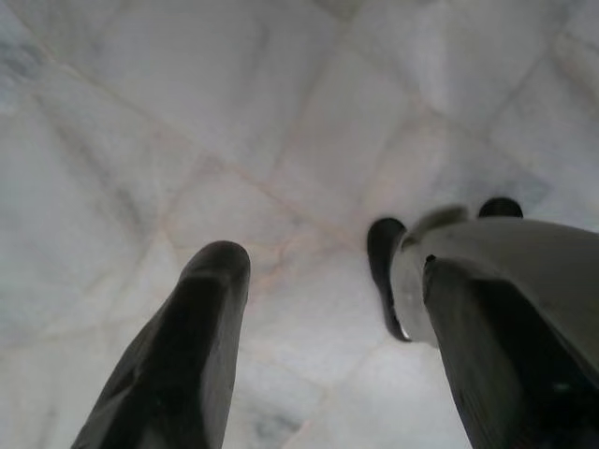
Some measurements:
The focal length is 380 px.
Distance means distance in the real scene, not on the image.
How far do you reckon point (469,112) is from point (445,95)? Answer: Best guess: 4.7 cm.
Work out how far point (469,112) is from the camera's viewpoint. Answer: Roughly 59.8 cm from the viewpoint.
How far does point (332,276) lie from the point of view of this shot? Answer: Depth: 62.5 cm.
Please give distance of point (153,160) from point (80,102). Answer: I get 15.5 cm.
depth of point (102,195) Answer: Approximately 63.3 cm.
